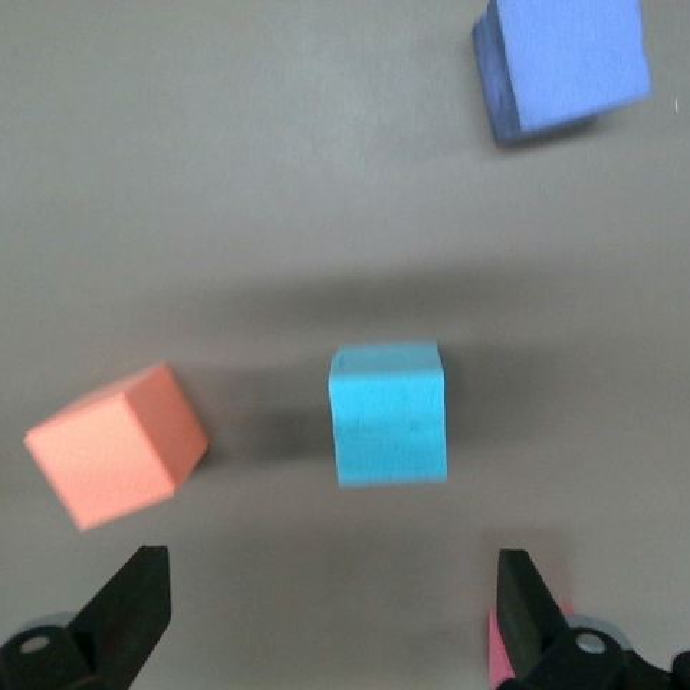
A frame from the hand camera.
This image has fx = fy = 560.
[request] Pulling the orange cube near <120, 443> to centre it in the picture: is the leading edge its left or right side?
[reply] Right.
[request] Would a robot be mistaken if it reported that the purple cube near <564, 62> appears left of the orange cube near <120, 443> in the camera image?
[reply] Yes.
[request] Which edge of the image, left or right, is the purple cube near <564, 62> closer to than the gripper is?
[reply] Right.
[request] In a y-up frame laid over the photo, is the y component of the offset vector from the orange cube near <120, 443> toward the purple cube near <564, 62> positive or negative?
[reply] Positive.
